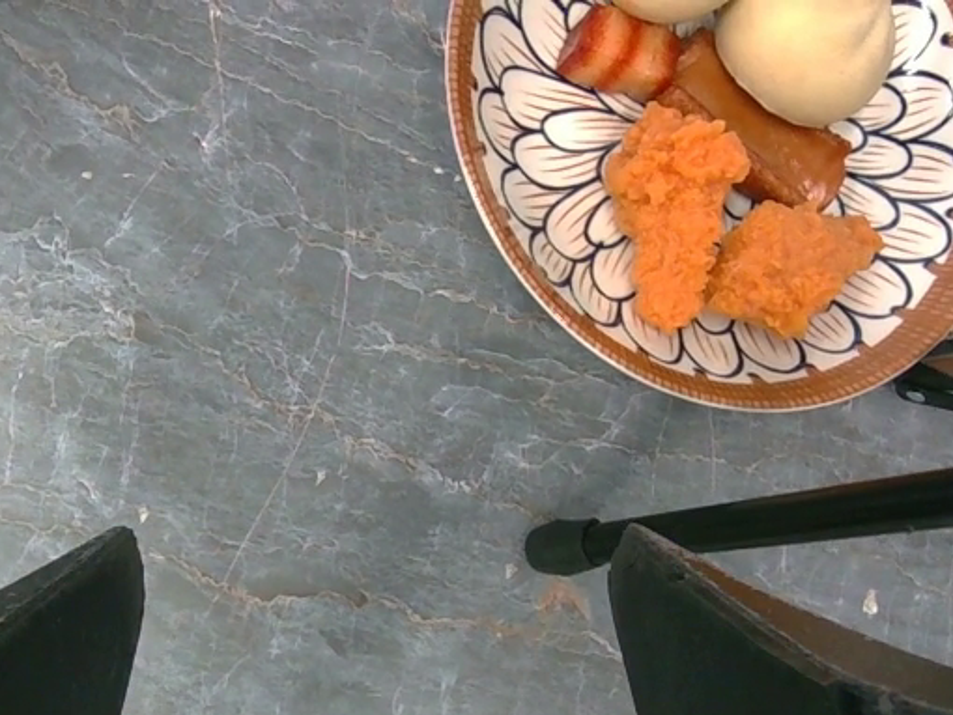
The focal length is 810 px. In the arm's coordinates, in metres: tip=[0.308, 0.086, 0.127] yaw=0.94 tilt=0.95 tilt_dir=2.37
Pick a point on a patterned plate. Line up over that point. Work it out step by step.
Patterned plate: at (935, 135)
Where the gripper would land: (312, 520)
Offset right in the image ≈ 0.220 m
Offset up in the image ≈ 0.137 m
Image right, in the arm's axes = (cos(yaw), sin(yaw)) = (cos(0.94), sin(0.94)) = (0.590, 0.808)
Image up, in the arm's axes = (-sin(yaw), cos(yaw)) = (-0.808, 0.590)
Move = offset right × image right + offset up × image up = 0.220 × (0.590, 0.808) + 0.137 × (-0.808, 0.590) = (0.019, 0.259) m
Goal = tip + move = (0.308, 0.086) + (0.019, 0.259) = (0.327, 0.345) m
Length of the move = √(0.019² + 0.259²) = 0.260 m
Lined up already (within 0.02 m)? 0.260 ≥ 0.02, so no
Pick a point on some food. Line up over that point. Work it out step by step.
Food: at (804, 47)
Where the gripper would land: (312, 520)
Offset right in the image ≈ 0.145 m
Offset up in the image ≈ 0.146 m
Image right, in the arm's axes = (cos(yaw), sin(yaw)) = (cos(0.94), sin(0.94)) = (0.590, 0.808)
Image up, in the arm's axes = (-sin(yaw), cos(yaw)) = (-0.808, 0.590)
Move = offset right × image right + offset up × image up = 0.145 × (0.590, 0.808) + 0.146 × (-0.808, 0.590) = (-0.032, 0.203) m
Goal = tip + move = (0.308, 0.086) + (-0.032, 0.203) = (0.276, 0.289) m
Length of the move = √((-0.032)² + 0.203²) = 0.206 m
Lined up already (within 0.02 m)? 0.206 ≥ 0.02, so no
